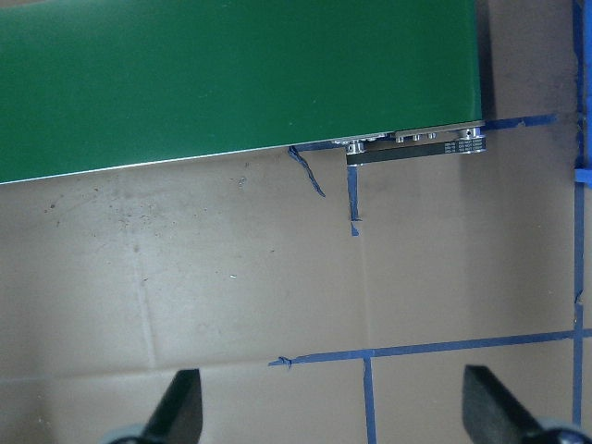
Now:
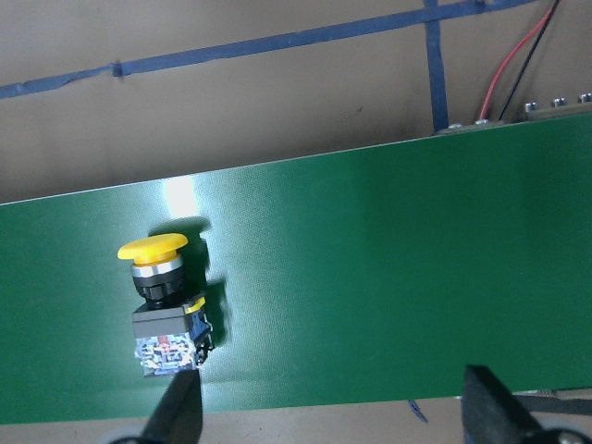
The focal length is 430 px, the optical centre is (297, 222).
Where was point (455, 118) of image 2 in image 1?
out of view
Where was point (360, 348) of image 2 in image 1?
[272, 111]
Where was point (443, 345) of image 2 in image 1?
[326, 107]
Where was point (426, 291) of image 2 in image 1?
[315, 70]
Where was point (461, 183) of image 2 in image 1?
out of view
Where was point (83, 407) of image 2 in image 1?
[74, 165]
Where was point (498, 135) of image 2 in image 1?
out of view
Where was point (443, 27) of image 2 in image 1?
out of view
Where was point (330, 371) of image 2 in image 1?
[252, 128]
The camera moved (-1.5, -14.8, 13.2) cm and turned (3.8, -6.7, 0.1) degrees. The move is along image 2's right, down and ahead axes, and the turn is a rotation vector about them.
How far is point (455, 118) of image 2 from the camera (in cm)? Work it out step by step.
In image 1: out of view, so can't triangulate
Depth by eye ≈ 30.2 cm
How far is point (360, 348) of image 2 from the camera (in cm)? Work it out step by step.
In image 1: (272, 111)
Lens distortion: small
Without the rotation = (272, 111) rotated by (-3.8, 6.7, -0.1) degrees = (322, 141)
Shift in y = 141 − 348 = -207 px
Pixels from centre = 141 − 222 = -81 px
Depth = (focal length × move down − pixels from centre × move ahead) / shift = (430 × (-14.8) − (-81) × 13.2) / (-207) = (-6364 − (-1069.2)) / (-207) = -5294.8 / (-207) = 25.6 cm
